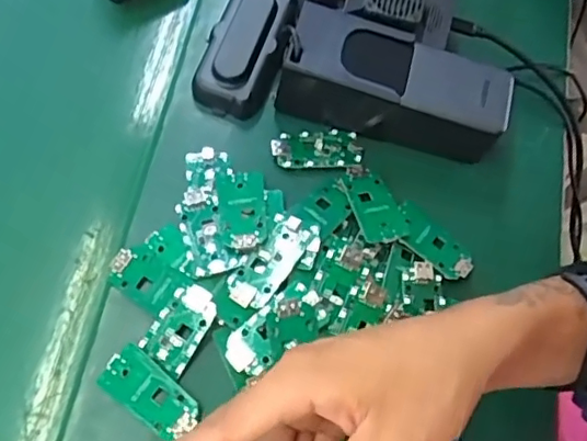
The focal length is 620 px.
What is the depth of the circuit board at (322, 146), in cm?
44.4
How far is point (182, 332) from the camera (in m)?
0.381
